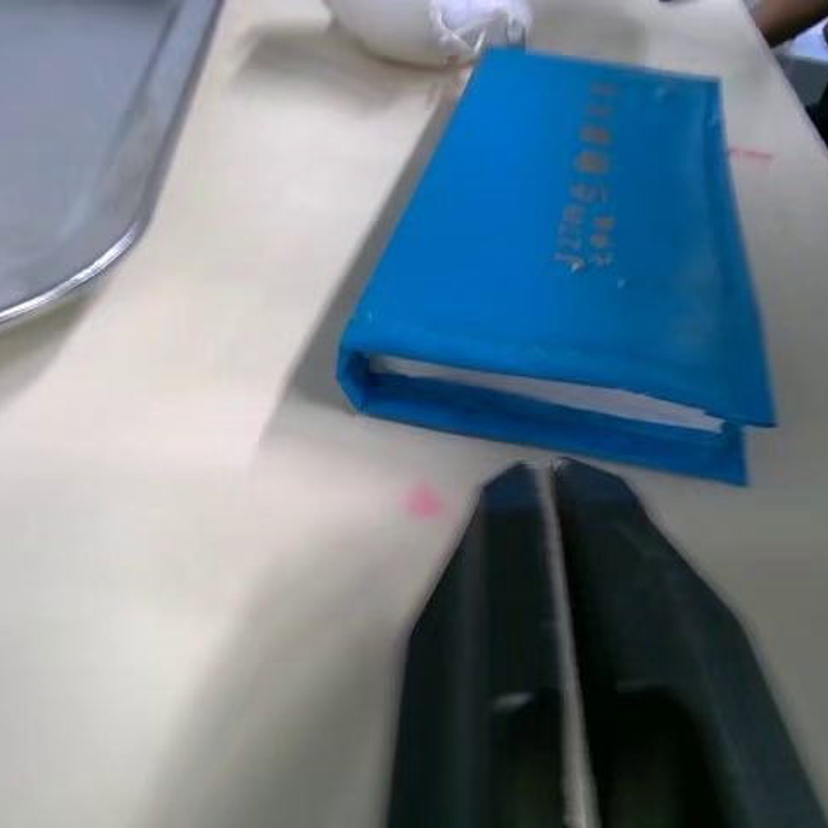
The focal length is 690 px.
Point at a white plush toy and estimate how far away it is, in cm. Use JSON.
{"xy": [428, 33], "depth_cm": 23.8}
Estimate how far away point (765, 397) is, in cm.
12.6
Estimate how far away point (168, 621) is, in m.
0.119
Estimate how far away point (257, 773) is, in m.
0.104
